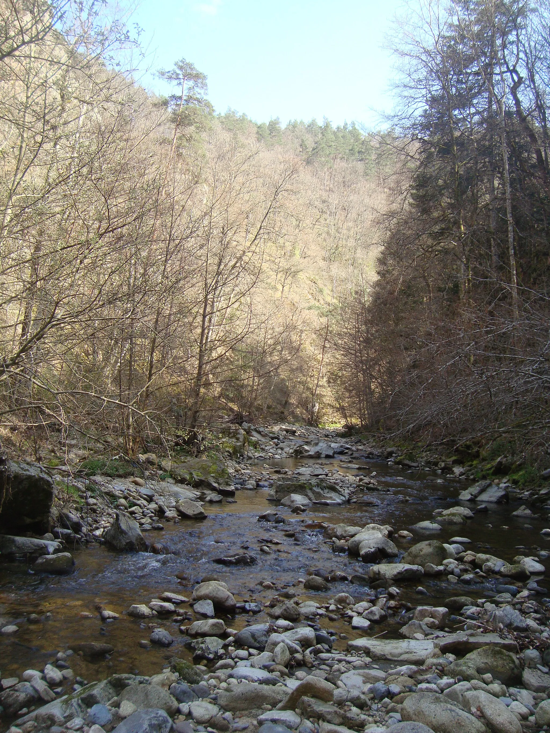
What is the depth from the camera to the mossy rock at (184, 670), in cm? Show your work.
Edge pixels: (169, 659), (202, 681)
True size across the view ~ 24.0 cm
Apparent size = sqrt((202 - 169)**2 + (681 - 659)**2) = 40 px
Focal length ~ 490 px
Depth = focal length * true size / apparent size = 490 * 24.0 / 40 = 294.0 cm
